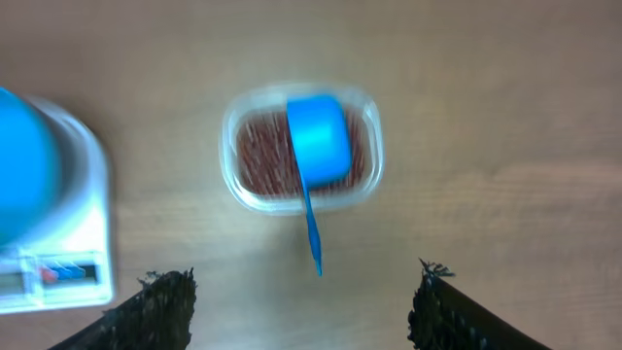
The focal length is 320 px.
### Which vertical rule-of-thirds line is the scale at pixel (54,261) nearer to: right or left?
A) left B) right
A)

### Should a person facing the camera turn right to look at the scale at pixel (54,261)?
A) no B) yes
B)

